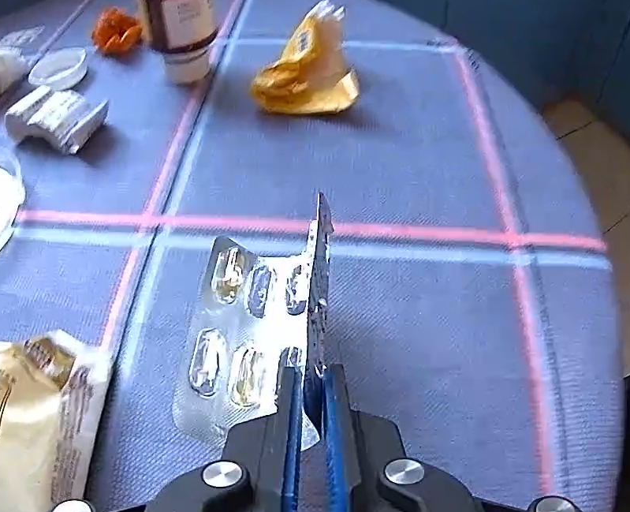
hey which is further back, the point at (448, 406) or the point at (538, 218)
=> the point at (538, 218)
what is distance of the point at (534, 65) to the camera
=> 42.4 inches
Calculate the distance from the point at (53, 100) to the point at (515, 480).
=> 11.3 inches
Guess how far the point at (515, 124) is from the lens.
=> 9.9 inches
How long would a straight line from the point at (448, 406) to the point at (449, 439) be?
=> 0.5 inches
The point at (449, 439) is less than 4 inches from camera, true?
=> nope
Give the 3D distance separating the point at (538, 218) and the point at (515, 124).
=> 2.9 inches
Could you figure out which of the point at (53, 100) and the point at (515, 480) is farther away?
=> the point at (53, 100)
